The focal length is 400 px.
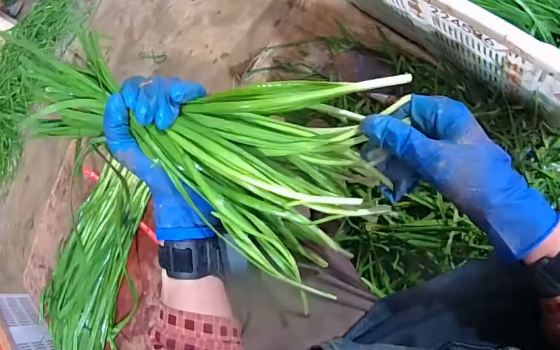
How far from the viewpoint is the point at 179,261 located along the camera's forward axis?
344 mm

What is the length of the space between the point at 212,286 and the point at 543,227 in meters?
0.280

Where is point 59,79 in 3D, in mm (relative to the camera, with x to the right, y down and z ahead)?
(-214, -85, 332)

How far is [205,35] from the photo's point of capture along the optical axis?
3.589 feet

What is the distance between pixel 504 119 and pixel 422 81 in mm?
203

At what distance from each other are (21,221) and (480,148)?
172.6 cm

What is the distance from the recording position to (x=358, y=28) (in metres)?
0.843

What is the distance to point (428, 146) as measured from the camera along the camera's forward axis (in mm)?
256

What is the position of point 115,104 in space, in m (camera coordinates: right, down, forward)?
(-0.139, -0.056, 0.310)

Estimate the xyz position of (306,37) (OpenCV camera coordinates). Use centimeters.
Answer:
(6.3, -33.5, 93.3)

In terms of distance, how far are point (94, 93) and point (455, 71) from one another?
0.652 metres

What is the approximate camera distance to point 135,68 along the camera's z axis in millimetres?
1175

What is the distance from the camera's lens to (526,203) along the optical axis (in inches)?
9.56

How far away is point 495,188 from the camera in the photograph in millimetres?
242

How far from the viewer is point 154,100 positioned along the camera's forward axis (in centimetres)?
31.6

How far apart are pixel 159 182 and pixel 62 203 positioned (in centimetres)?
50.5

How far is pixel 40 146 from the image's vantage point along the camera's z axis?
1.359 meters

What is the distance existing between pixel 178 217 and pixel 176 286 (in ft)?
0.213
